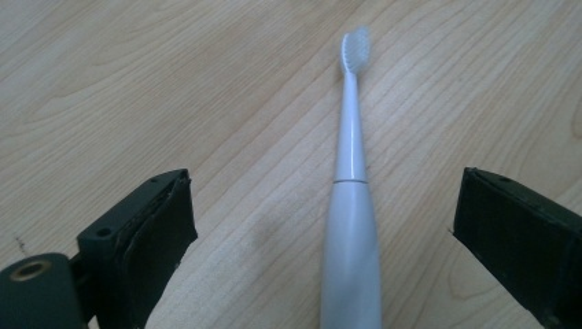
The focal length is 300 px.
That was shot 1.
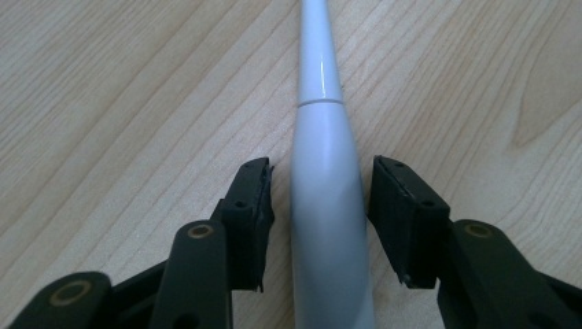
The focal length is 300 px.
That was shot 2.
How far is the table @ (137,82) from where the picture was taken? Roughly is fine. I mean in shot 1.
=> 0.18 m
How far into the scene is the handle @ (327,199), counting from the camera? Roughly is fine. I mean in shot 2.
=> 0.08 m
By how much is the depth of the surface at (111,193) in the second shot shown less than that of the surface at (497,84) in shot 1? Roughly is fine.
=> 0.04 m
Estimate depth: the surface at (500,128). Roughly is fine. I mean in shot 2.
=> 0.11 m
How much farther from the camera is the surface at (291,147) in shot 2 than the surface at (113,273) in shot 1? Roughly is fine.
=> 0.04 m
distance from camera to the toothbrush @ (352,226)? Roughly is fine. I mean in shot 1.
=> 0.13 m
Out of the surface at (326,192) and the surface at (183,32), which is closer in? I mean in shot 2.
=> the surface at (326,192)
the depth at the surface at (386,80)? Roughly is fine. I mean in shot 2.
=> 0.11 m
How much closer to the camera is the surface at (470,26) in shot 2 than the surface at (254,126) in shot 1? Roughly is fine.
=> 0.05 m
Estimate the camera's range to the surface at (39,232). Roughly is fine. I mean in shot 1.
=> 0.16 m
